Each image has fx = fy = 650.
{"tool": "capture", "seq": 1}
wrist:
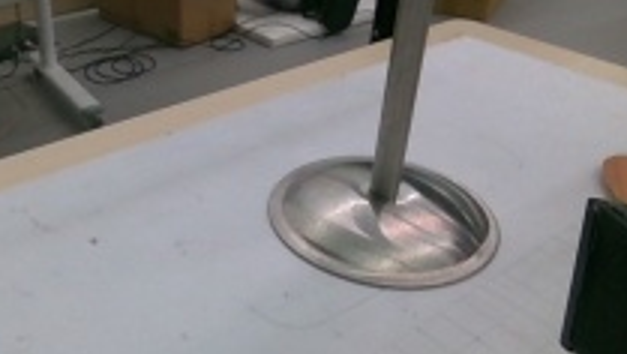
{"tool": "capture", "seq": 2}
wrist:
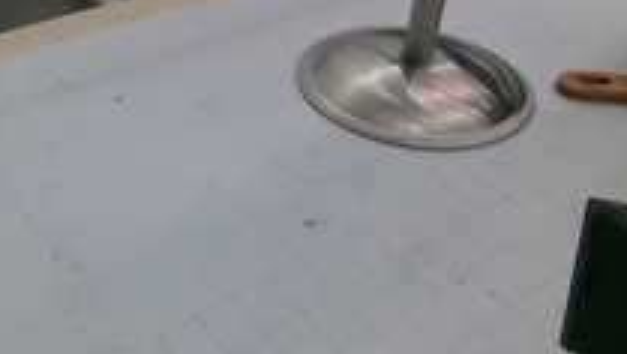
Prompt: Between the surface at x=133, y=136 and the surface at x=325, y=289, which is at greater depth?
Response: The surface at x=133, y=136.

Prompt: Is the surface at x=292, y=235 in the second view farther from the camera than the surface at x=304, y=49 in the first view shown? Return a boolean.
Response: False

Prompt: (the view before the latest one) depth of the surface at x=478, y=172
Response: 0.52 meters.

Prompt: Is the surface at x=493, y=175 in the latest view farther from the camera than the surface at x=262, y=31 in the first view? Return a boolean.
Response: False

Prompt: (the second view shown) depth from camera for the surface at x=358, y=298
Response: 0.30 meters.

